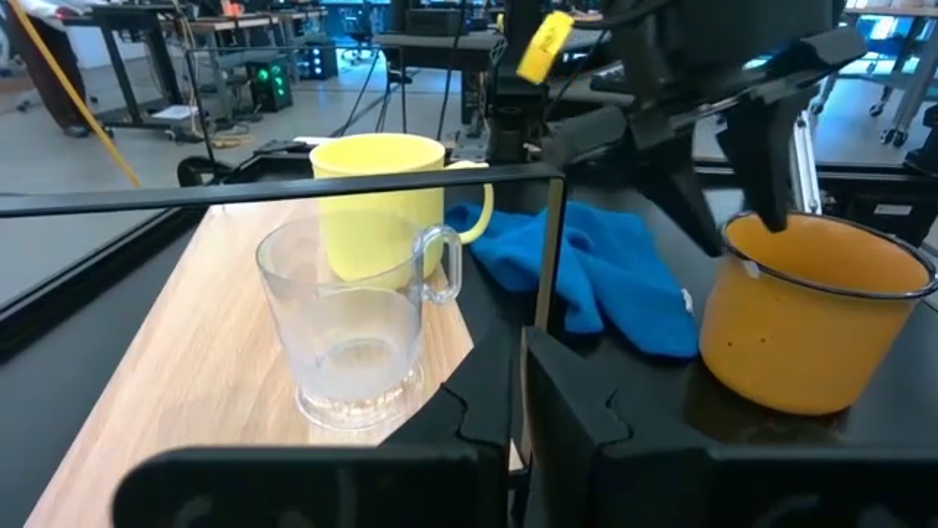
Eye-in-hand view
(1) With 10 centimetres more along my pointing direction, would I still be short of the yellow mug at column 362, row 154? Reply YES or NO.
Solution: YES.
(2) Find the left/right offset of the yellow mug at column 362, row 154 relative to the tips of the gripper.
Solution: Looks like 8.6 centimetres to the left.
